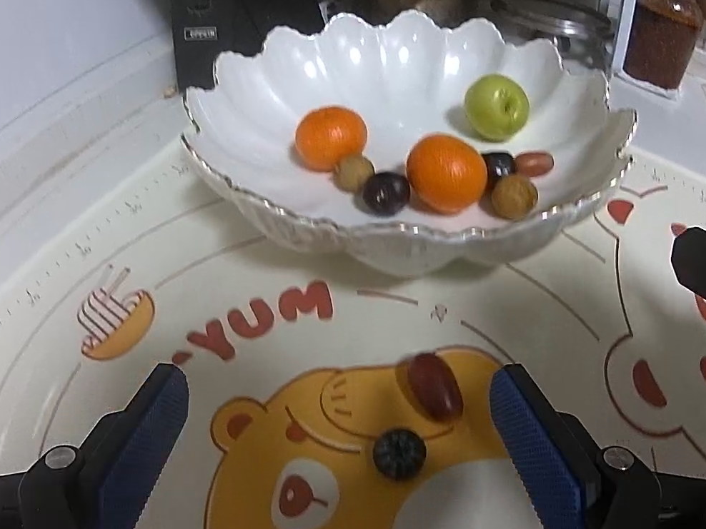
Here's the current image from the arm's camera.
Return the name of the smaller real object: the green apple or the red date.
the red date
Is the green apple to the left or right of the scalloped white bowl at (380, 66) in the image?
right
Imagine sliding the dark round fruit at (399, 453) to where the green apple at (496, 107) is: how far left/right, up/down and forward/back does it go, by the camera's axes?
right by 3.4 inches; up by 7.0 inches; forward by 4.9 inches
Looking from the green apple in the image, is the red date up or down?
down
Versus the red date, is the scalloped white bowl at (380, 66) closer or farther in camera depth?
farther
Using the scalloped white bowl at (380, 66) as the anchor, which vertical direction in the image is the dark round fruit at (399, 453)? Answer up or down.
down
